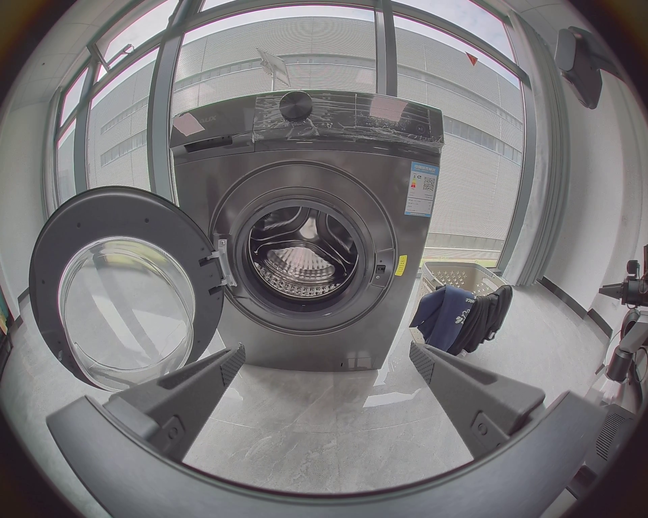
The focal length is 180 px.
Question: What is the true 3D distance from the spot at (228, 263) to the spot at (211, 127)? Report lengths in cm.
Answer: 31.2

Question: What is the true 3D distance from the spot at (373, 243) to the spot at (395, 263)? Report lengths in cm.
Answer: 7.5

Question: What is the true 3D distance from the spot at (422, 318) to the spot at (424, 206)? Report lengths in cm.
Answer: 43.4

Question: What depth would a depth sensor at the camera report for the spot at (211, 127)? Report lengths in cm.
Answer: 26.0

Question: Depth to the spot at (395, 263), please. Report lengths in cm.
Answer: 39.8

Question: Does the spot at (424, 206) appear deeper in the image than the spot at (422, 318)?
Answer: No

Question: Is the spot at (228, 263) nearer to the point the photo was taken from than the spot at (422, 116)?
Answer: No

